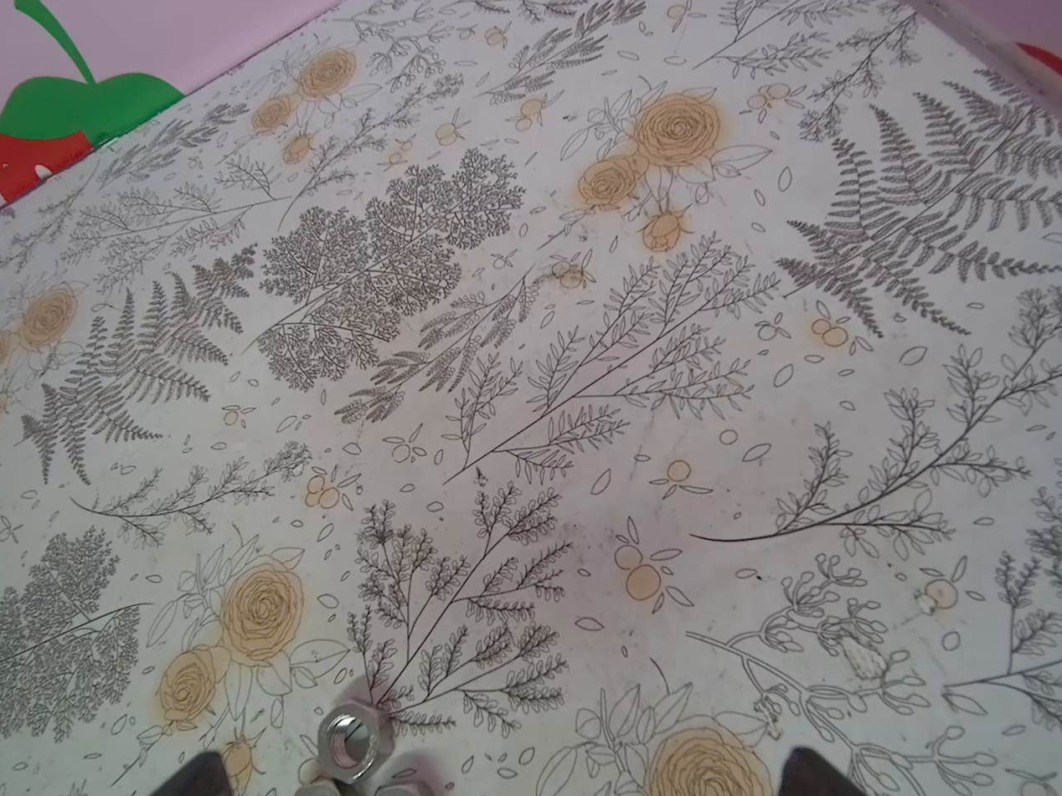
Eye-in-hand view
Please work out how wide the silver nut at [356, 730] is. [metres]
Roughly 0.027 metres
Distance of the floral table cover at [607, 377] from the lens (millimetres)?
Roughly 239 millimetres
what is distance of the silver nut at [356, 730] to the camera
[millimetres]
Roughly 210 millimetres
